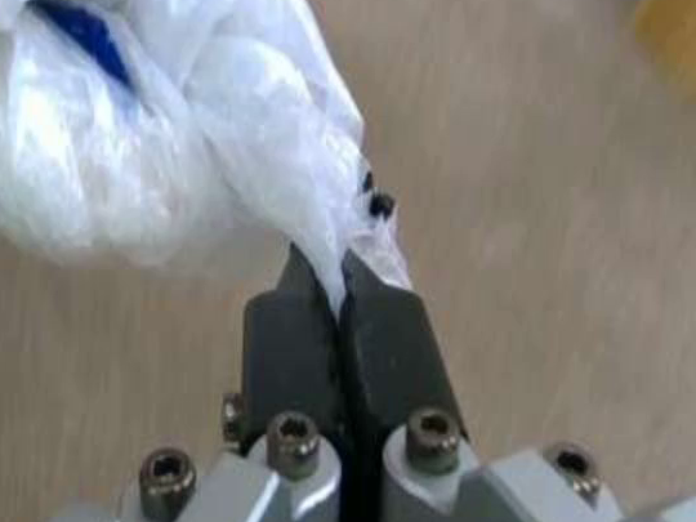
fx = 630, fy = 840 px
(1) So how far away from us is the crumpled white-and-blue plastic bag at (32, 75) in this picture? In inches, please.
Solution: ~4.8 inches.
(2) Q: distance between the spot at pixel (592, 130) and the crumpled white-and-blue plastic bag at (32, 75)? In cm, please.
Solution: ~57.9 centimeters.
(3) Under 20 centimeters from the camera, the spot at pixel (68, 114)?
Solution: Yes.
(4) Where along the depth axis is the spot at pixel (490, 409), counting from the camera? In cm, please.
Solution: ~38.6 centimeters.
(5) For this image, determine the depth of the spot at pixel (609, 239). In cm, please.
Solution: ~53.9 centimeters.
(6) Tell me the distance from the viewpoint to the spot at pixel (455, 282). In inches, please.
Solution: ~16.7 inches.
